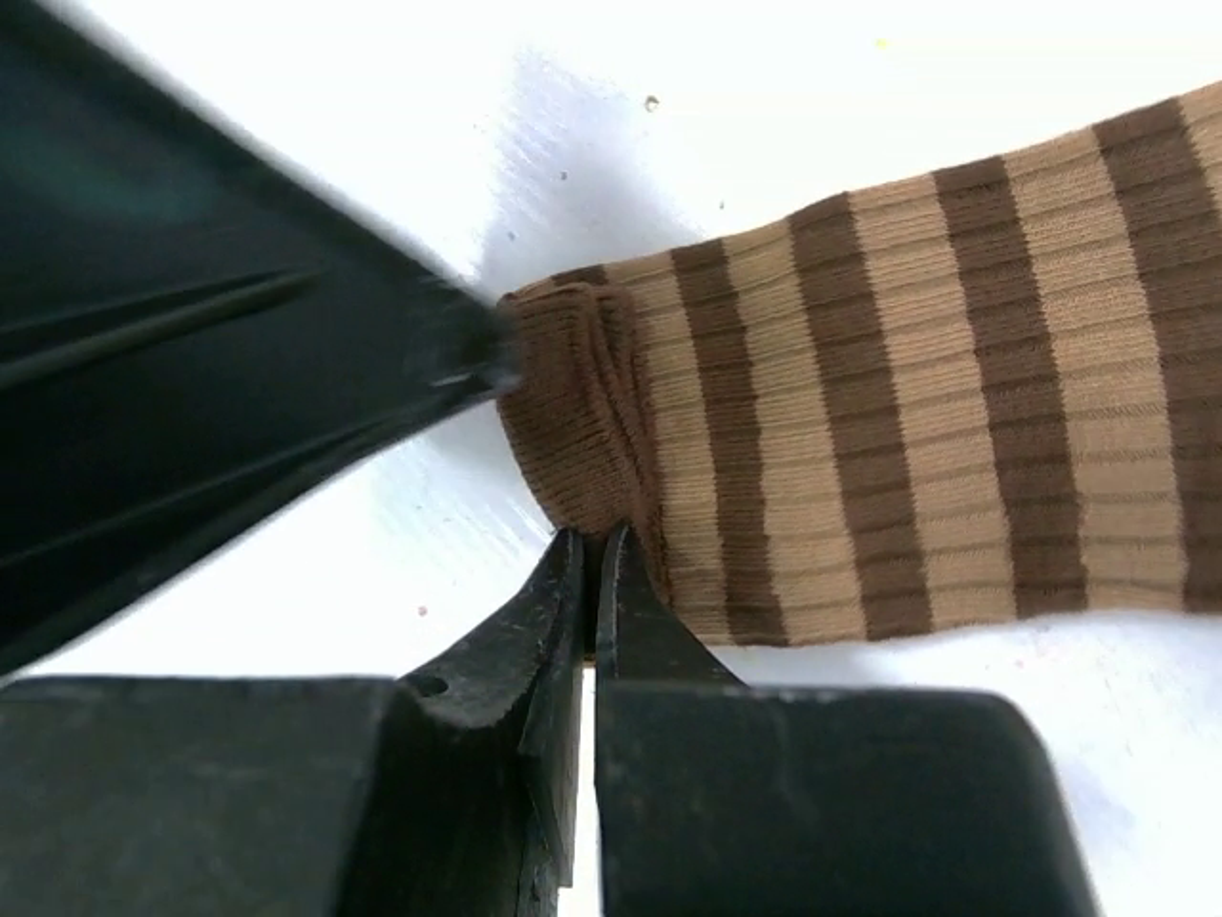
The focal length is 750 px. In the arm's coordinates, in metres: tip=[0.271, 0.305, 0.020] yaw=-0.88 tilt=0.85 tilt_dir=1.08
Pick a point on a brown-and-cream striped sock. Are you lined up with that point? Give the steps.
Brown-and-cream striped sock: at (919, 405)
Spot straight below the gripper: (621, 537)
Offset right in the image ~ 0.058 m
Offset up in the image ~ 0.029 m
Image right, in the arm's axes = (cos(yaw), sin(yaw)) = (cos(-0.88), sin(-0.88)) = (0.637, -0.771)
Image up, in the arm's axes = (-sin(yaw), cos(yaw)) = (0.771, 0.637)
Move = offset right * image right + offset up * image up = 0.058 * (0.637, -0.771) + 0.029 * (0.771, 0.637) = (0.059, -0.026) m
New position = tip + move = (0.271, 0.305) + (0.059, -0.026) = (0.330, 0.279) m
Distance to move = sqrt(0.059**2 + (-0.026)**2) = 0.064 m
Lined up (within 0.02 m)? 0.064 >= 0.02, so no
